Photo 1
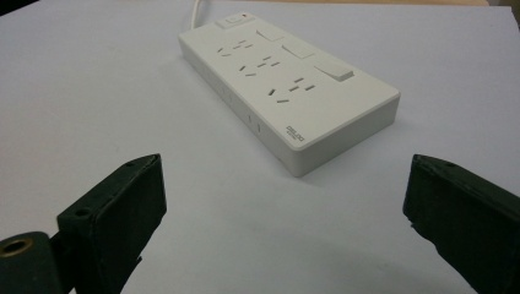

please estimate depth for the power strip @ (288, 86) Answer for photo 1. 19.1cm
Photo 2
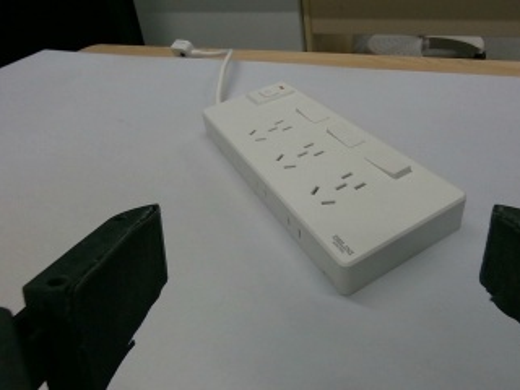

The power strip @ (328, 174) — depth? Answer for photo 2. 22.0cm
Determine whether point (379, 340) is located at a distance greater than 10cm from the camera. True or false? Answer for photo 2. True
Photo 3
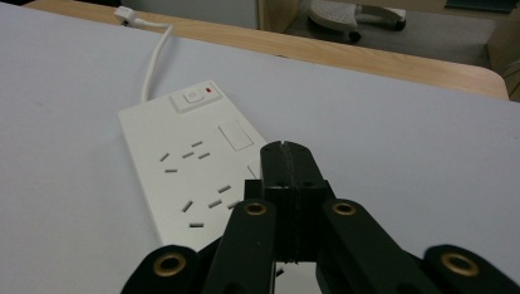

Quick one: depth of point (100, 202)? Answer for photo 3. 18.8cm
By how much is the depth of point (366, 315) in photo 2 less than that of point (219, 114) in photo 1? 4.9cm
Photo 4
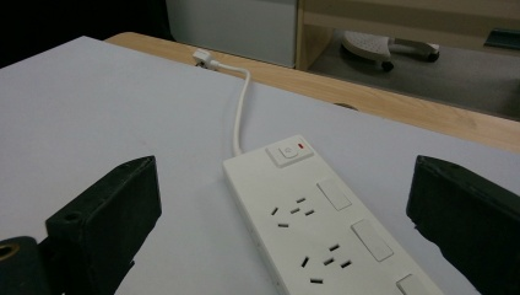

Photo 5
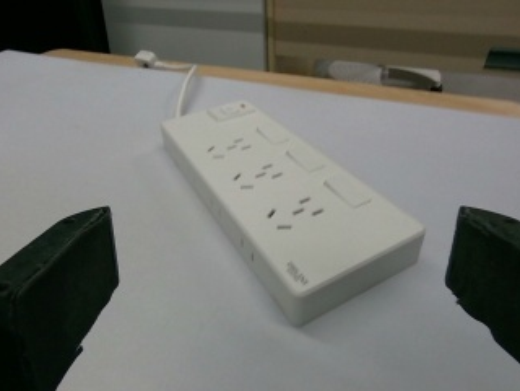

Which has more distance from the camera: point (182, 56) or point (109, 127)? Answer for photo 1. Point (182, 56)
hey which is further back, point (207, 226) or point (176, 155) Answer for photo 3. Point (176, 155)
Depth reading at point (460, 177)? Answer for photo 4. 7.5cm
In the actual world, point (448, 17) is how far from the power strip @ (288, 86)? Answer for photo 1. 22.7cm
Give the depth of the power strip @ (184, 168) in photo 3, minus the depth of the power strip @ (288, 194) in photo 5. -4.5cm
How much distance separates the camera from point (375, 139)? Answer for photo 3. 22.1cm
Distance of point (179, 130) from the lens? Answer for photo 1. 21.0cm
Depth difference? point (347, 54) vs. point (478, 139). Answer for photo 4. 147.5cm
